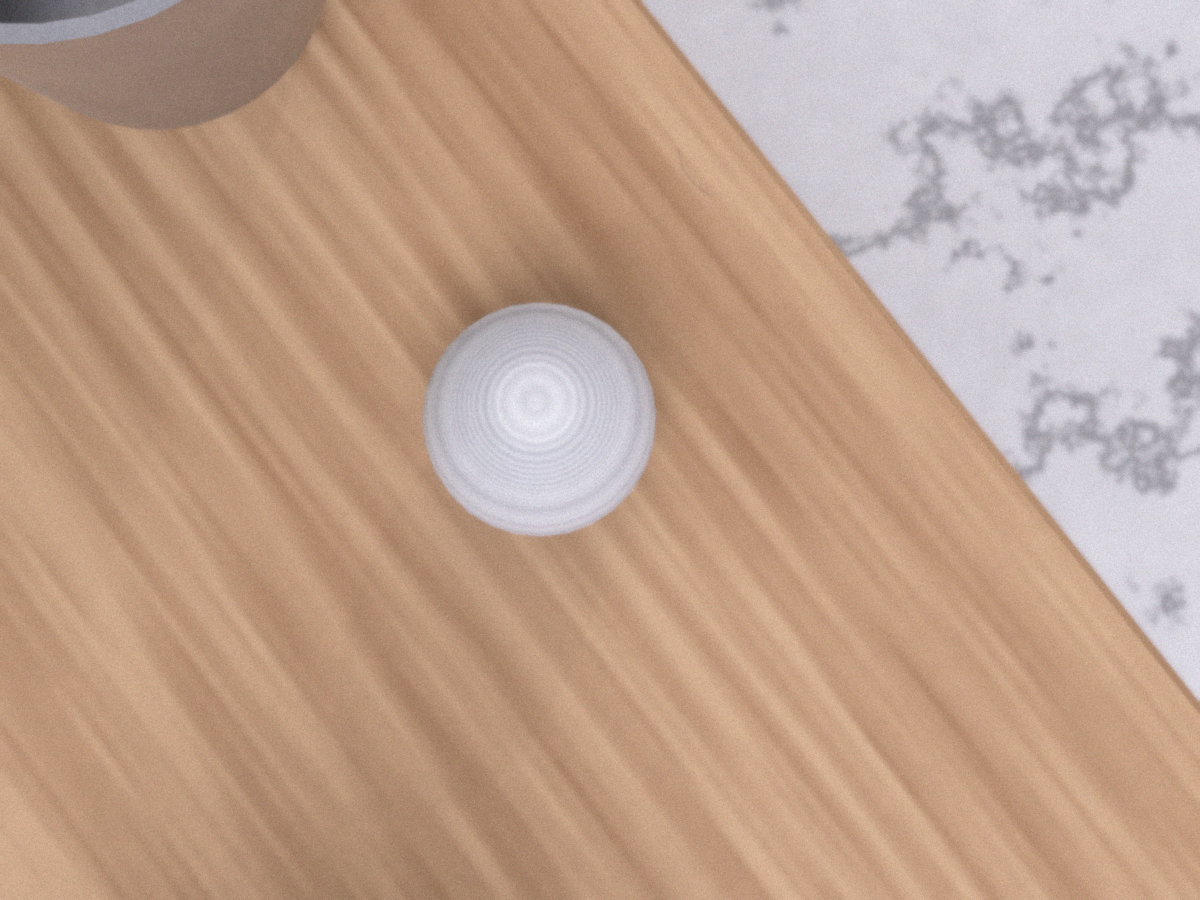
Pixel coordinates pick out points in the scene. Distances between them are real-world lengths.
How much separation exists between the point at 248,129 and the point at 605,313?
0.074 meters

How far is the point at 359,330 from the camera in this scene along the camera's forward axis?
0.371m

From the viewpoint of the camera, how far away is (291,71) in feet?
1.237

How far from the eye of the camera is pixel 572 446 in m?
0.330

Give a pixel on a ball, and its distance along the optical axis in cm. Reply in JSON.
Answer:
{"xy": [539, 419], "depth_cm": 32.8}

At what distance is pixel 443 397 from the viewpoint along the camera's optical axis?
1.104 ft

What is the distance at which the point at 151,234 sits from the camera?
37.3 centimetres

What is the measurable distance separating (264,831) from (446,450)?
78 mm

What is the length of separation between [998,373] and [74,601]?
0.921 m

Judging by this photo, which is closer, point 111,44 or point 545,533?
point 111,44

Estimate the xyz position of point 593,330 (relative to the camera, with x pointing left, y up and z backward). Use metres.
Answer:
(0.001, 0.020, -0.339)

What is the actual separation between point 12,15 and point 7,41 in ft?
0.308

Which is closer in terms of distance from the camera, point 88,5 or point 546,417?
point 546,417

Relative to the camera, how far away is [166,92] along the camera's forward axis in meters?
0.339

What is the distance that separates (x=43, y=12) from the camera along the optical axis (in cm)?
37.5

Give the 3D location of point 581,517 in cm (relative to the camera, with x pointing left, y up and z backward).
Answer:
(0.3, -1.1, -34.0)

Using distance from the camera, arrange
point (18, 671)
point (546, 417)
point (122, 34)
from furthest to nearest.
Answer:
point (18, 671), point (546, 417), point (122, 34)

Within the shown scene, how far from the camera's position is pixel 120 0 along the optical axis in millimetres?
375
